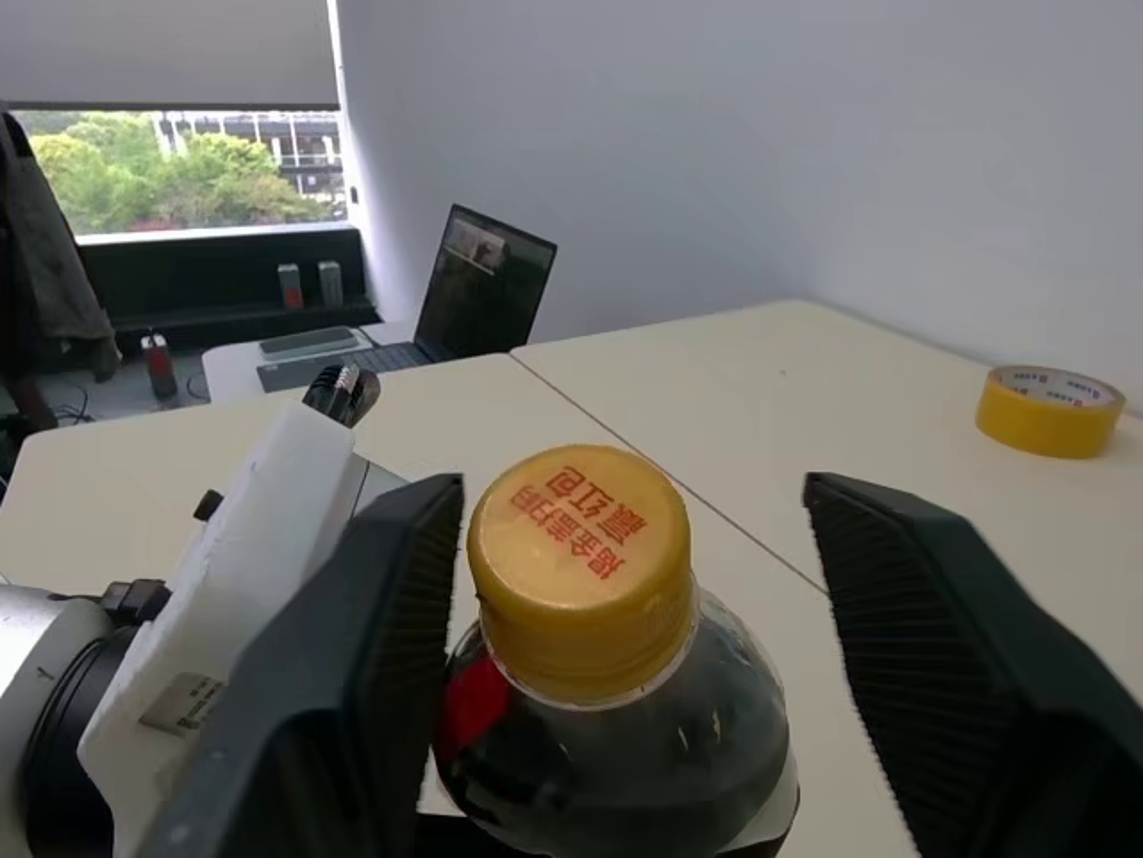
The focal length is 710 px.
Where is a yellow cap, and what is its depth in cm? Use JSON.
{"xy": [581, 531], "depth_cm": 8.2}
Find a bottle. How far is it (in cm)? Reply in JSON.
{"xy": [613, 724], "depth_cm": 8.5}
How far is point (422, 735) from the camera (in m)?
0.076
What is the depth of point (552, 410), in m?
0.549
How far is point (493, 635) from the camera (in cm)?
8.4
